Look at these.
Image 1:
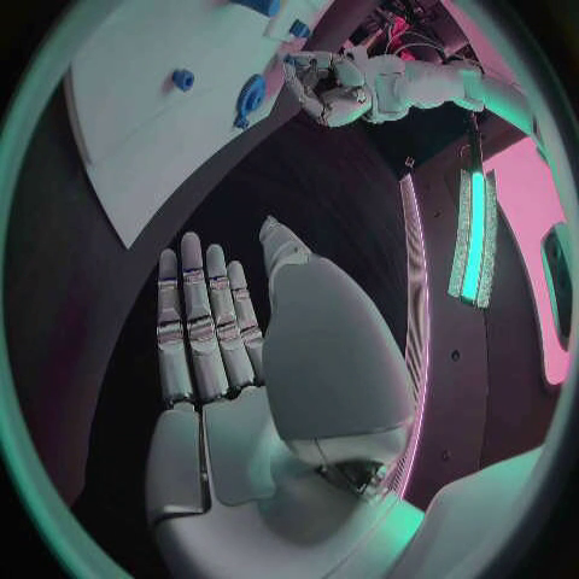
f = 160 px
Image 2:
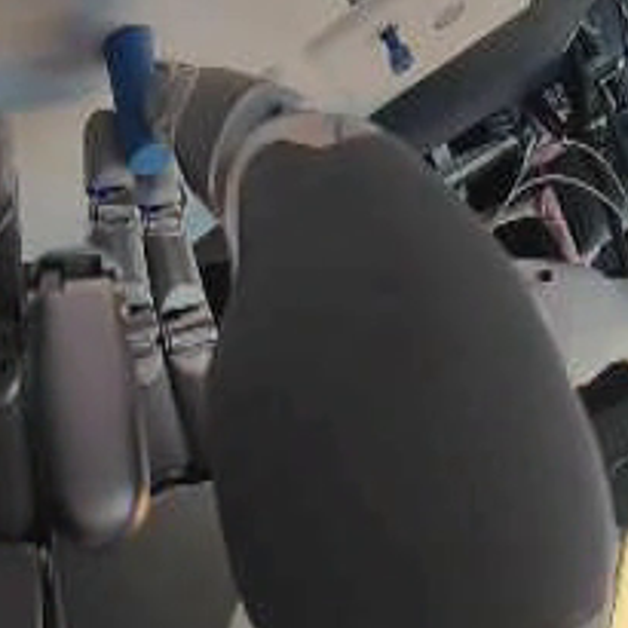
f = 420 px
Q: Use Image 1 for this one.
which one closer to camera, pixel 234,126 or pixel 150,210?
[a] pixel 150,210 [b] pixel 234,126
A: [a] pixel 150,210
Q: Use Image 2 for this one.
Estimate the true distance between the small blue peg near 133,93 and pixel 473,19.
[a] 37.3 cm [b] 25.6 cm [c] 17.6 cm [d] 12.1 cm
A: [b] 25.6 cm
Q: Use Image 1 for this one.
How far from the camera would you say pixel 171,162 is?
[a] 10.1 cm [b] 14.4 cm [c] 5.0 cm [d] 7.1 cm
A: [b] 14.4 cm
